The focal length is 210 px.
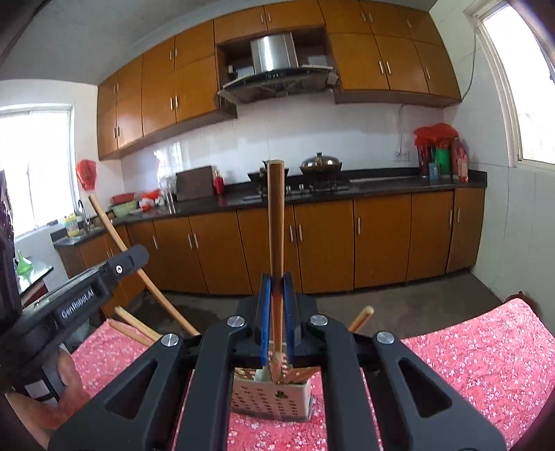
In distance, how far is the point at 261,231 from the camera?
1.442m

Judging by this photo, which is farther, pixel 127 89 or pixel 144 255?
pixel 127 89

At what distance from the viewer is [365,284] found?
4.748 ft

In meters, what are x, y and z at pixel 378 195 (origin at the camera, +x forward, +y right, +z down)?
(1.254, 0.650, -0.192)

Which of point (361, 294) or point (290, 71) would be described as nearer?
point (290, 71)

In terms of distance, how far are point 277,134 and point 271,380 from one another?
1878mm

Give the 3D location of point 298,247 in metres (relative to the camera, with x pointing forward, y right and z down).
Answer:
(1.436, 0.145, 0.148)

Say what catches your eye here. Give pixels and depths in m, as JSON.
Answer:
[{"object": "utensil holder", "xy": [271, 399], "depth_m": 0.207}]

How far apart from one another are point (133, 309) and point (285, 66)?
2473mm

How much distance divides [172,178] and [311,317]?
88.03 inches

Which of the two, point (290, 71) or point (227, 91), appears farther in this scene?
point (227, 91)

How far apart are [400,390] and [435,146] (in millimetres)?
2030

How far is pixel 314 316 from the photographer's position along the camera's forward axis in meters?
0.080

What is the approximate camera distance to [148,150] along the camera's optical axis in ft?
6.679

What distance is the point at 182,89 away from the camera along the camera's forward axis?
141.3cm

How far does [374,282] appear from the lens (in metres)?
1.431

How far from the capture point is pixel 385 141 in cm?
165.1

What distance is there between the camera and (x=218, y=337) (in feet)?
0.221
